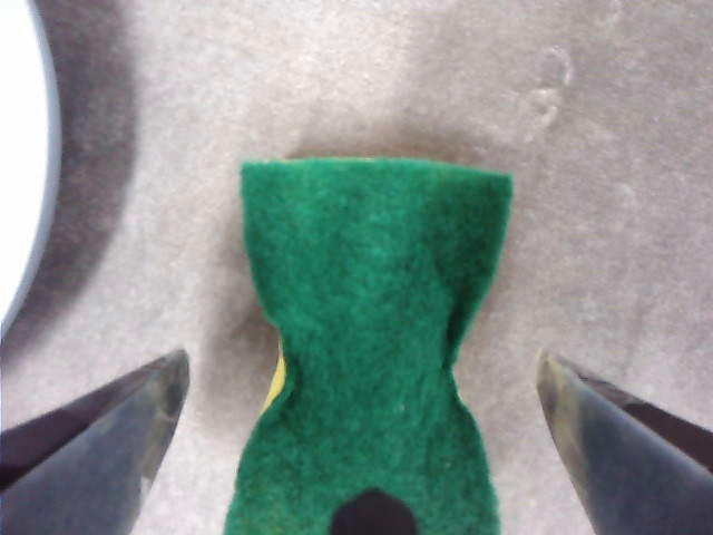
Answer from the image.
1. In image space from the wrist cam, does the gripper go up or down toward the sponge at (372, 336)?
up
